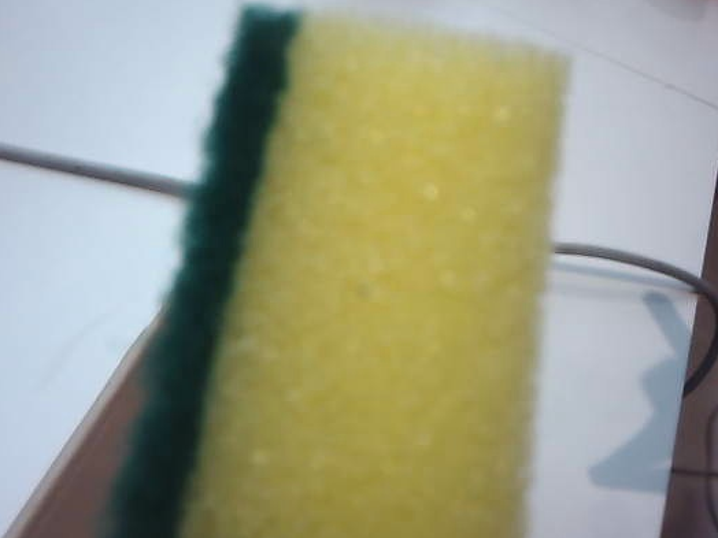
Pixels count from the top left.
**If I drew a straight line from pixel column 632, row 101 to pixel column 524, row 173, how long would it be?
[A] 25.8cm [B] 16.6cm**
B

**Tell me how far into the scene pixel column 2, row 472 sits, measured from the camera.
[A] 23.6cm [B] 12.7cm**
A

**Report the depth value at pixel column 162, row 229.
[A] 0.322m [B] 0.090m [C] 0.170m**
A

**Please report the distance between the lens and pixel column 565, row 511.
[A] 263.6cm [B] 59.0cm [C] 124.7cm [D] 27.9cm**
D

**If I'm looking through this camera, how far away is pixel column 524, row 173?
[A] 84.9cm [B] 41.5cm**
B

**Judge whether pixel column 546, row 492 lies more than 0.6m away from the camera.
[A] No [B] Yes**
A

